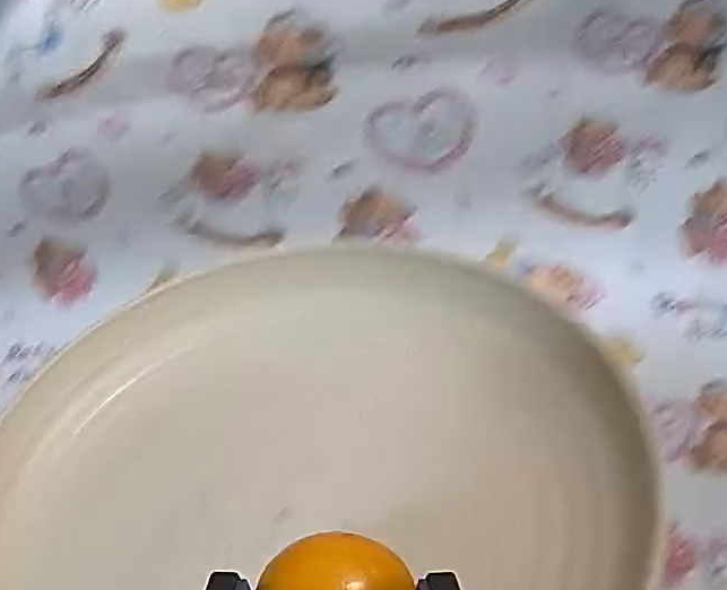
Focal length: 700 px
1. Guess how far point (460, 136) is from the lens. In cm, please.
23.4
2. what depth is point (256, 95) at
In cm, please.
22.5
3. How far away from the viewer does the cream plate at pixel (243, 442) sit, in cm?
20.2
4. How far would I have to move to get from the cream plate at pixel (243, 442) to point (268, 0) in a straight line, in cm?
13.7
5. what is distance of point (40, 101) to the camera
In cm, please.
22.2
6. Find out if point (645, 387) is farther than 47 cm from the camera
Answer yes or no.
No
